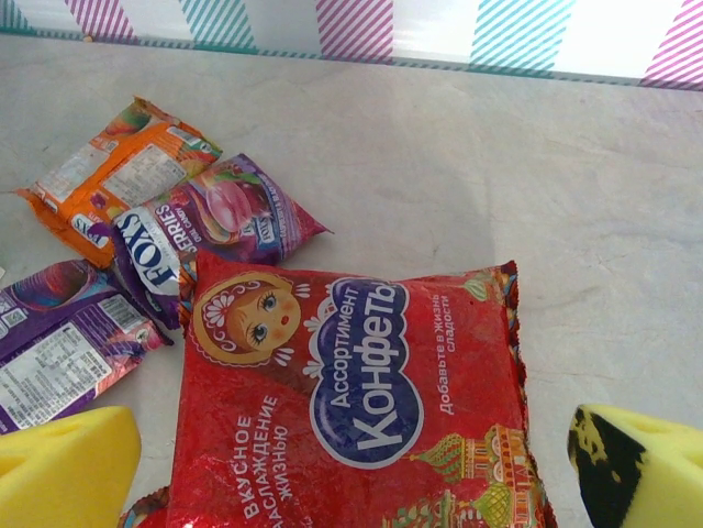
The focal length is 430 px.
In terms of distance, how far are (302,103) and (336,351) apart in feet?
1.016

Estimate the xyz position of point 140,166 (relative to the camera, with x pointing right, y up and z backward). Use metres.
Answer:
(-0.188, 0.090, -0.392)

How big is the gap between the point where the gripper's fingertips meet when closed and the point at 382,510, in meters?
0.153

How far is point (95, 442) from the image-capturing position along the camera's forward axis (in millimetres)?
79

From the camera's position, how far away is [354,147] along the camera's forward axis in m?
0.422

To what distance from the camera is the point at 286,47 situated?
52.6 cm

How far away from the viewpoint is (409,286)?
28.5cm

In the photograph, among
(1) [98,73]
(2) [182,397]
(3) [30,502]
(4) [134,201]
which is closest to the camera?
(3) [30,502]

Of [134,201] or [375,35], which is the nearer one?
[134,201]

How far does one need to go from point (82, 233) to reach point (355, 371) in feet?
0.919

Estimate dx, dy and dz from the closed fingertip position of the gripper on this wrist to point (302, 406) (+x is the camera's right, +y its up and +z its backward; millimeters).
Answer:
(-25, -41, -142)

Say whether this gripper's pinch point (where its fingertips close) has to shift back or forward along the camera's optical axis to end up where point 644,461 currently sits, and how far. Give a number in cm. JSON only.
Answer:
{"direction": "back", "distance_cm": 2.2}

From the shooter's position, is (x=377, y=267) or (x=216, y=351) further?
(x=377, y=267)

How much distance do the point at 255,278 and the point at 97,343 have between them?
0.123 metres

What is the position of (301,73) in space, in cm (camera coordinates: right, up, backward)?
(-5.1, 22.0, -49.2)

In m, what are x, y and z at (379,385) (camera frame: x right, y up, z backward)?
(0.019, -0.067, -0.242)

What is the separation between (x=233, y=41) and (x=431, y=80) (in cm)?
25.8

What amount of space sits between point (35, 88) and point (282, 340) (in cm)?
50.6

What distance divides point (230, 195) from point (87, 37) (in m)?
0.435

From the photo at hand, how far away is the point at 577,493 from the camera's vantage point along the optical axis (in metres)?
0.256

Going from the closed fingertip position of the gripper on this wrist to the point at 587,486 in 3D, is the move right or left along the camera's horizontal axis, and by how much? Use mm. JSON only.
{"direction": "right", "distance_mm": 48}

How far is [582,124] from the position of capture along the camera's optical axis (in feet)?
1.349

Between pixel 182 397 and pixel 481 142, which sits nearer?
pixel 182 397

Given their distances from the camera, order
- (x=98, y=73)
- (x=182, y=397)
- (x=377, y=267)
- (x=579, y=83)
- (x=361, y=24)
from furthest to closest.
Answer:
1. (x=98, y=73)
2. (x=361, y=24)
3. (x=579, y=83)
4. (x=377, y=267)
5. (x=182, y=397)

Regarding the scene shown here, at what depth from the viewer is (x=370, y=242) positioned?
363 mm

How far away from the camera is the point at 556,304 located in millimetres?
320

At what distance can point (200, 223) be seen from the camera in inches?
13.71
